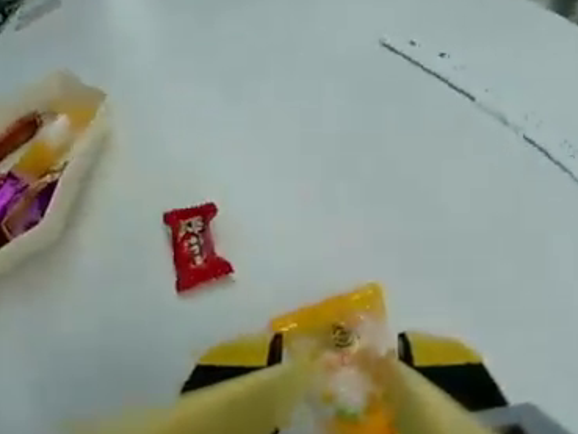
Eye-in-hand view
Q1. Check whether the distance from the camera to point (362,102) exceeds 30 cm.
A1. nope

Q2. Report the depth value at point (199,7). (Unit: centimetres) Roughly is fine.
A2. about 37 cm

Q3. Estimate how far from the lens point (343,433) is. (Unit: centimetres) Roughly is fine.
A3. about 11 cm

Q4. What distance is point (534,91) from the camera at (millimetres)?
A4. about 245 mm

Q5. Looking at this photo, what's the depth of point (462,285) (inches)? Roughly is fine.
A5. about 6 in

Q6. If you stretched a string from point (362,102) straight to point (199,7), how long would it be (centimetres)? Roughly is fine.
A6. about 30 cm

